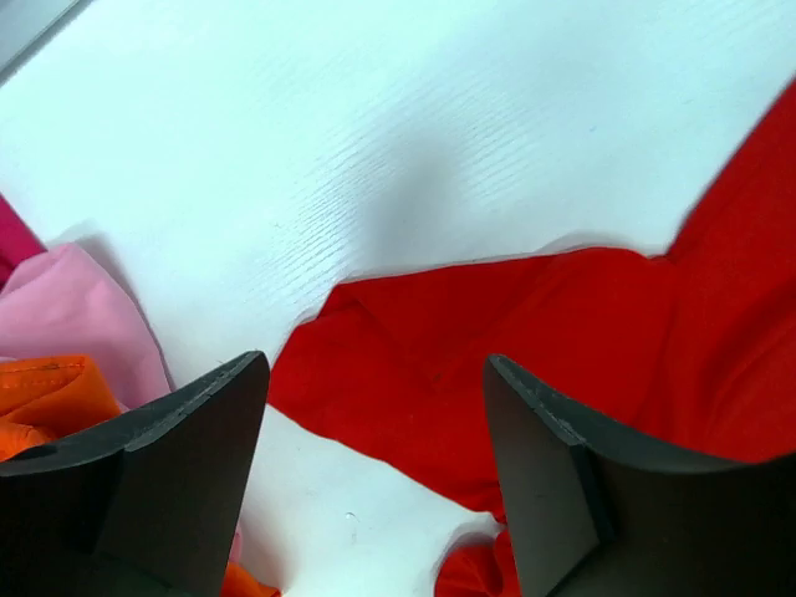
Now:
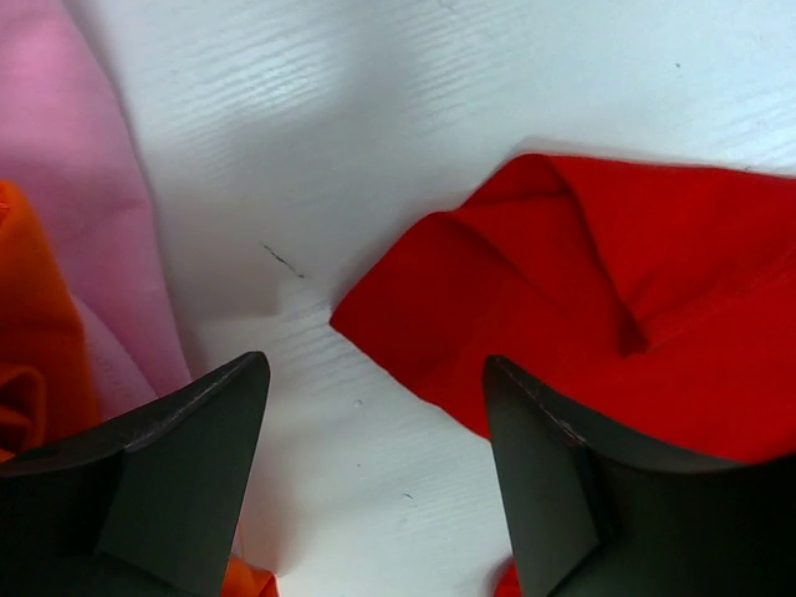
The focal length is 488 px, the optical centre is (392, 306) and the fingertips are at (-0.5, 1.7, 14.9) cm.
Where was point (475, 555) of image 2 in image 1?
[417, 560]
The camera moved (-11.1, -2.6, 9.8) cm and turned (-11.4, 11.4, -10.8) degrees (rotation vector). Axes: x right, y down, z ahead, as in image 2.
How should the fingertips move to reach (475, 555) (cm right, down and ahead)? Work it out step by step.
Match in image 1: (417, 560)
Lens distortion: small
With the camera's turn undone = (417, 560) rotated by (11.4, -11.4, 10.8) degrees = (285, 442)
Disparity in x = 285 - 475 = -190 px
Pixels from centre = 285 - 392 = -107 px
Depth = (focal length * move right - pixels from centre * move ahead) / disparity = (488 * (-11.1) - (-107) * 9.8) / (-190) = (-5416.8 - (-1048.6)) / (-190) = -4368.2 / (-190) = 23.0 cm
Right of the camera ≈ 4.0 cm
Down from the camera ≈ 11.9 cm
From the fingertips = (right, down, depth) - fingertips = (4.0, 11.9, 23.0) - (-0.5, 1.7, 14.9) = (4.5, 10.2, 8.1) cm
If I closed now, would that point be between the fingertips? no
